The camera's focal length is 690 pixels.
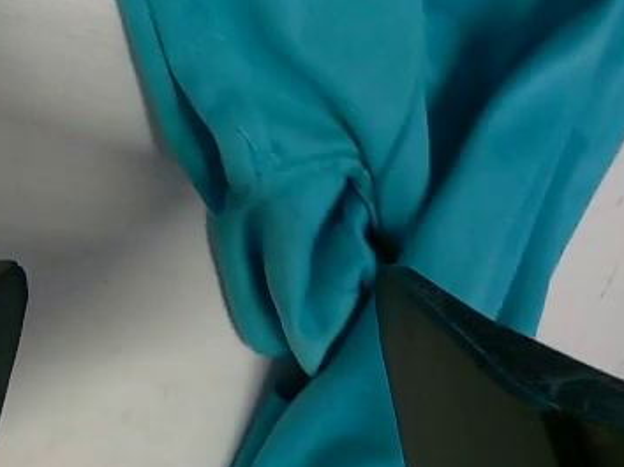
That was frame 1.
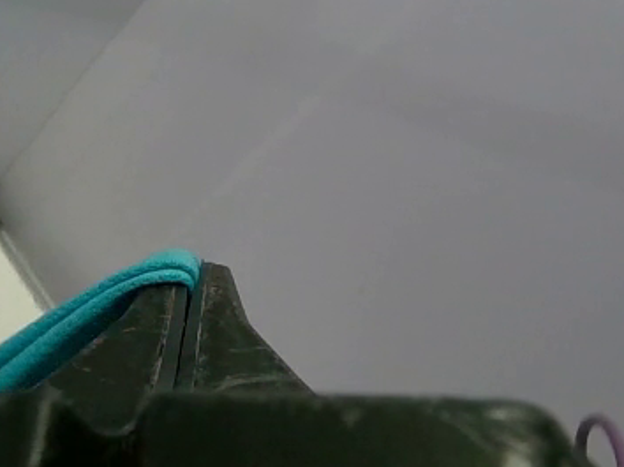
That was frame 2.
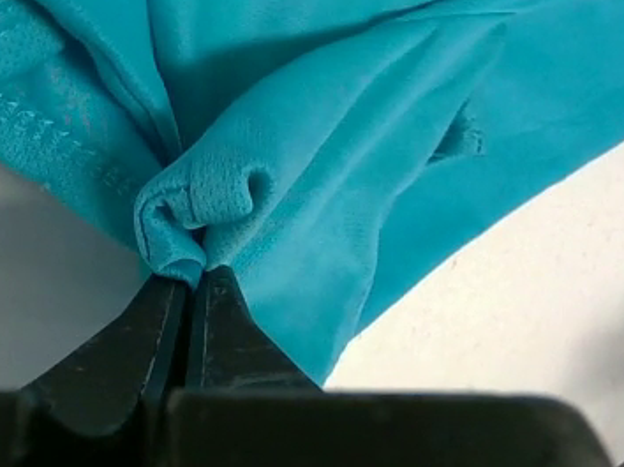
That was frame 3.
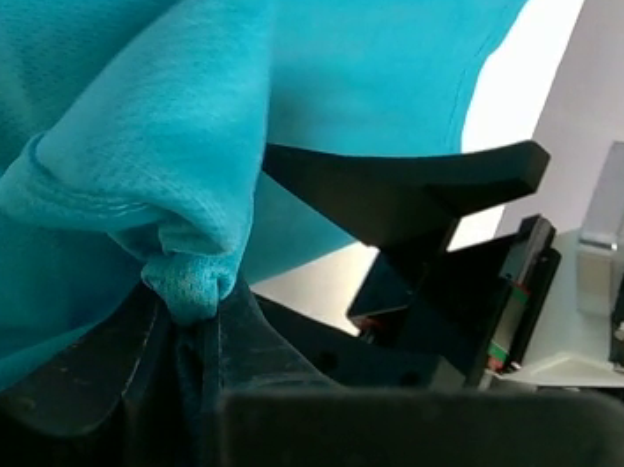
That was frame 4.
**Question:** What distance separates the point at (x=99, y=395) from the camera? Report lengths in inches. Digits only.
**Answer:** 3

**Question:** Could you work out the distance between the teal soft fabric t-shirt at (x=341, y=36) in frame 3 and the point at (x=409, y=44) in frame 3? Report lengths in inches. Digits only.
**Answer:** 1

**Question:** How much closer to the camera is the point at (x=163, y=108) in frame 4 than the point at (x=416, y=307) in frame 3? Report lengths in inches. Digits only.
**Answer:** 8

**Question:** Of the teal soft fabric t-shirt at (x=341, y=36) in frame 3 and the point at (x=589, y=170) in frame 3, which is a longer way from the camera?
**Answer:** point at (x=589, y=170) in frame 3

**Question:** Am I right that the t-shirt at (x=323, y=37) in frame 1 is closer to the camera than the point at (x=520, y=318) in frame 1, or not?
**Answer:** Yes.

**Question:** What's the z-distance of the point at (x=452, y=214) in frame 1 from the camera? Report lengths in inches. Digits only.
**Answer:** 8

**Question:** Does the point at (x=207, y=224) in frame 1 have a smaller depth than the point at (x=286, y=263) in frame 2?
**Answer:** Yes.

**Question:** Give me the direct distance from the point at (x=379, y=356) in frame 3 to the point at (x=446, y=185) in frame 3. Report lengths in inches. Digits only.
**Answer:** 4

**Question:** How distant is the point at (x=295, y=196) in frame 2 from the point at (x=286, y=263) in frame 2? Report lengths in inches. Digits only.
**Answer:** 3

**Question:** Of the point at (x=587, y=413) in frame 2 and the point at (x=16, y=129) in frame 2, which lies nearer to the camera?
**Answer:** point at (x=587, y=413) in frame 2

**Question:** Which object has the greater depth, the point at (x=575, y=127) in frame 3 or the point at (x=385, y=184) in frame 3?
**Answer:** point at (x=575, y=127) in frame 3

